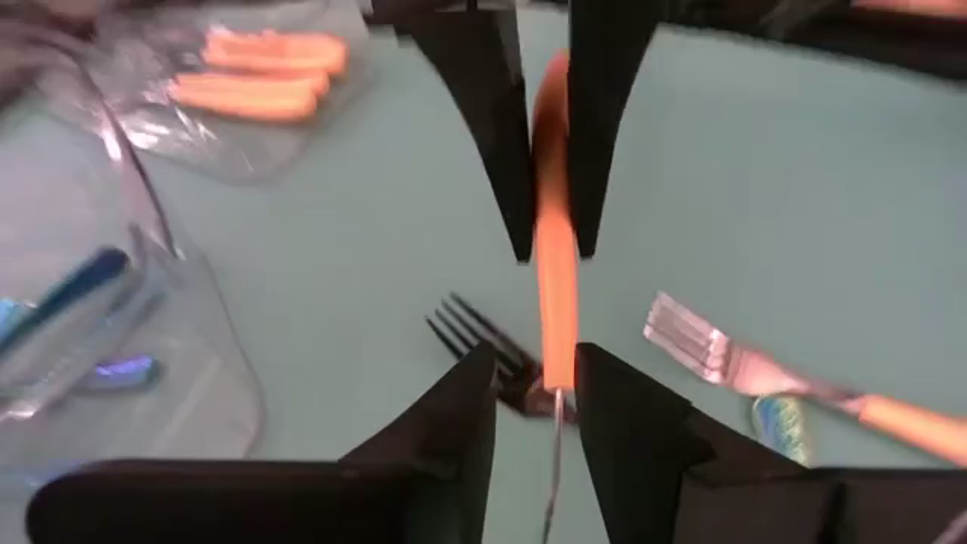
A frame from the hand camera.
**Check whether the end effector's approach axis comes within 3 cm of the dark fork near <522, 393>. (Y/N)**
N.

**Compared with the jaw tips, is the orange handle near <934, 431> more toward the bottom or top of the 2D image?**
The orange handle near <934, 431> is nearer the bottom of the 2D image than the jaw tips.

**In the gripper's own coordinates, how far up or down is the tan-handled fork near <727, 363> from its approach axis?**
The up/down offset of the tan-handled fork near <727, 363> from the tool axis, in the gripper's own frame, is 5.5 cm down.

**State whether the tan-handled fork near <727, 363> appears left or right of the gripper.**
Confirmed: right.

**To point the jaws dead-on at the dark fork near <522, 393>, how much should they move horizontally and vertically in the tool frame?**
To center the dark fork near <522, 393> on the tool axis, the gripper moves 0.5 cm to the right and 6.5 cm down.

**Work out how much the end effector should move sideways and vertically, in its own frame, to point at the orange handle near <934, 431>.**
In the gripper's frame, pointing the fingers straight at the orange handle near <934, 431> calls for a shift of 16.5 cm to the right and 6.6 cm down.

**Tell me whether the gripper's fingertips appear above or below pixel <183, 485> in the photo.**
In the photo, the gripper's fingertips are above pixel <183, 485>.

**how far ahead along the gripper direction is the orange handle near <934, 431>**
I'd say 6.2 cm.

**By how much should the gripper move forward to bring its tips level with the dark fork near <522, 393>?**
Approximately 8.6 cm.

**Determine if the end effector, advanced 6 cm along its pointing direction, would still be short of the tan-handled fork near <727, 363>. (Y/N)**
Y.

